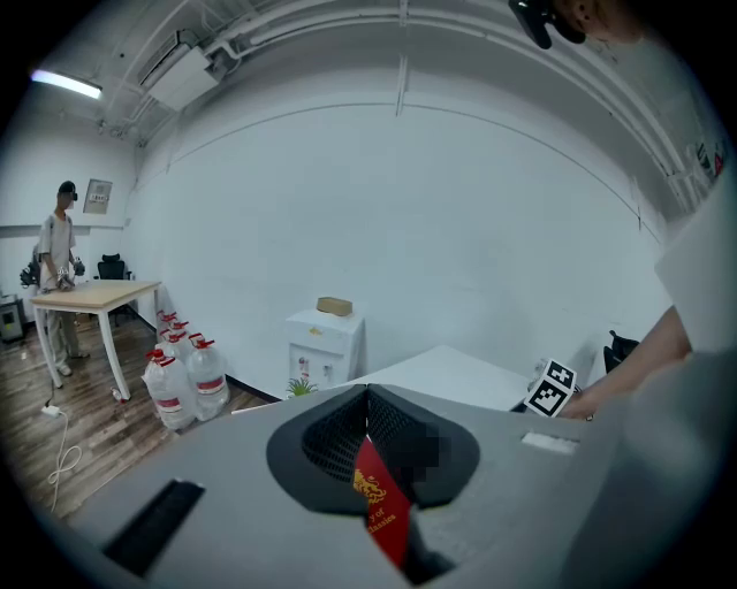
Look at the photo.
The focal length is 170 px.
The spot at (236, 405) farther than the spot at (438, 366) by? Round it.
0.37 m.
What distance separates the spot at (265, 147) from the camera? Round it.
0.87 m.
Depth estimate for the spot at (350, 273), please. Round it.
0.92 m.
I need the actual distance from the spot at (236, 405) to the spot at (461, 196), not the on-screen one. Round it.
2.04 m.
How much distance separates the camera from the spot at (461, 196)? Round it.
0.78 m.
